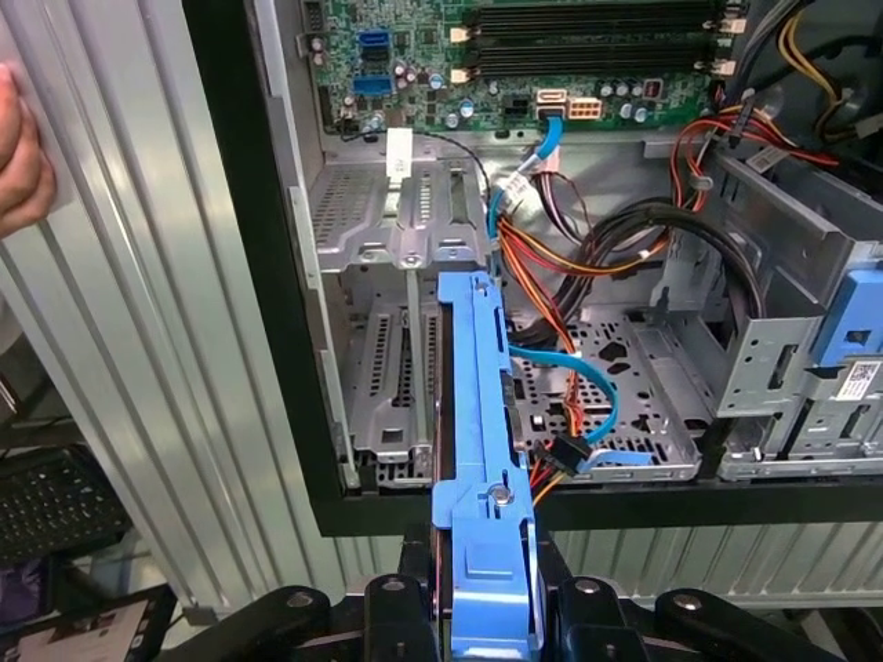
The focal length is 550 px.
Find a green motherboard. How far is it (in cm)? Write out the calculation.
Pixel: (428, 65)
Edge pixels: (312, 67), (719, 67)
Span in the image = 719 - 312 = 407 px
Physical span: about 23.4 cm
Distance = focal length * physical span / span in the image = 550 * 23.4 / 407 = 31.6 cm
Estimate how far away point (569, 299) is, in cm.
34.9
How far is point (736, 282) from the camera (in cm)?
30.0
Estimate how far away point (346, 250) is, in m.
0.246
